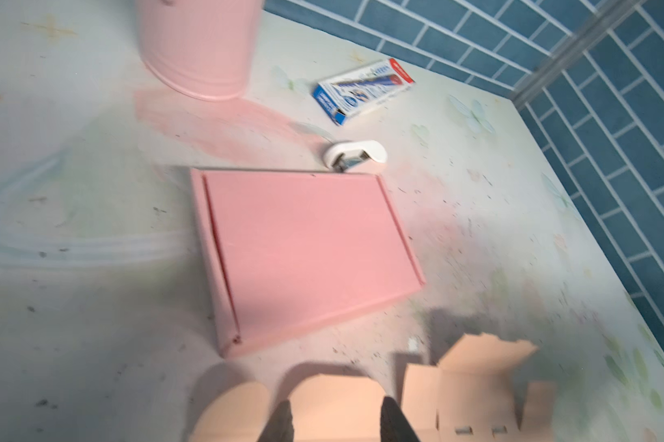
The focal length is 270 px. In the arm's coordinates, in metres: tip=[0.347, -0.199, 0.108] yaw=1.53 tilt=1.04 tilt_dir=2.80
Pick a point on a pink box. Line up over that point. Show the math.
Pink box: pixel (311, 259)
Spot straight below the gripper: (259, 413)
Gap right in the image: about 0.013 m
Gap up in the image: about 0.084 m
Image right, in the arm's axes = (cos(yaw), sin(yaw)) = (cos(1.53), sin(1.53)) = (0.041, 0.999)
Image up, in the arm's axes = (-sin(yaw), cos(yaw)) = (-0.999, 0.041)
Move = gap right * image right + gap up * image up = 0.013 * (0.041, 0.999) + 0.084 * (-0.999, 0.041) = (-0.083, 0.016) m
Target = tip + move = (0.347, -0.199) + (-0.083, 0.016) = (0.264, -0.183) m
Distance to move = sqrt((-0.083)^2 + 0.016^2) = 0.085 m
Lined up before moving (within 0.02 m)? 0.085 >= 0.02, so no
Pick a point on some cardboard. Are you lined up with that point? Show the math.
Cardboard: pixel (457, 395)
Spot straight below the gripper: (259, 413)
Gap right in the image: about 0.174 m
Gap up in the image: about 0.012 m
Image right, in the arm's axes = (cos(yaw), sin(yaw)) = (cos(1.53), sin(1.53)) = (0.041, 0.999)
Image up, in the arm's axes = (-sin(yaw), cos(yaw)) = (-0.999, 0.041)
Move = gap right * image right + gap up * image up = 0.174 * (0.041, 0.999) + 0.012 * (-0.999, 0.041) = (-0.005, 0.174) m
Target = tip + move = (0.347, -0.199) + (-0.005, 0.174) = (0.342, -0.025) m
Distance to move = sqrt((-0.005)^2 + 0.174^2) = 0.174 m
Lined up (within 0.02 m)? 0.174 >= 0.02, so no
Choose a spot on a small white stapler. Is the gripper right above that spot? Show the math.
Small white stapler: pixel (360, 156)
Spot straight below the gripper: (259, 413)
Gap right in the image: about 0.070 m
Gap up in the image: about 0.218 m
Image right, in the arm's axes = (cos(yaw), sin(yaw)) = (cos(1.53), sin(1.53)) = (0.041, 0.999)
Image up, in the arm's axes = (-sin(yaw), cos(yaw)) = (-0.999, 0.041)
Move = gap right * image right + gap up * image up = 0.070 * (0.041, 0.999) + 0.218 * (-0.999, 0.041) = (-0.215, 0.079) m
Target = tip + move = (0.347, -0.199) + (-0.215, 0.079) = (0.132, -0.120) m
Distance to move = sqrt((-0.215)^2 + 0.079^2) = 0.229 m
Lined up (within 0.02 m)? 0.229 >= 0.02, so no
